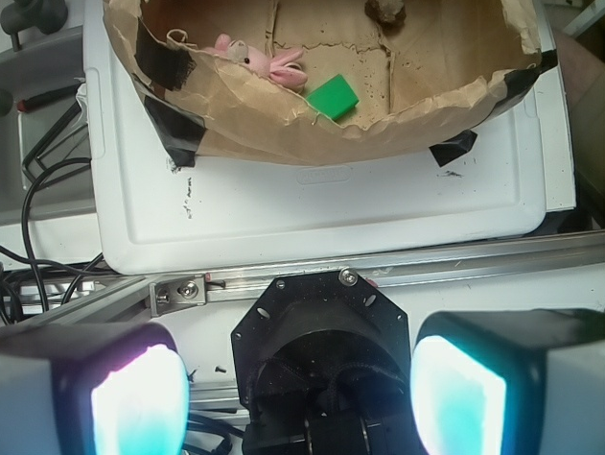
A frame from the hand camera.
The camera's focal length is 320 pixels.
The z-distance from the camera to pixel <209, 40> is 11.1 inches.
Relative to the camera, pixel <201, 32> sits at a depth of 11.1 inches.
The estimated depth of pixel <134, 189> from the camera is 10.7 inches.
Pixel <601, 264> and pixel <134, 189> are 18.3 inches apart.
From pixel <201, 32> to pixel <209, 40> it is 0.4 inches.
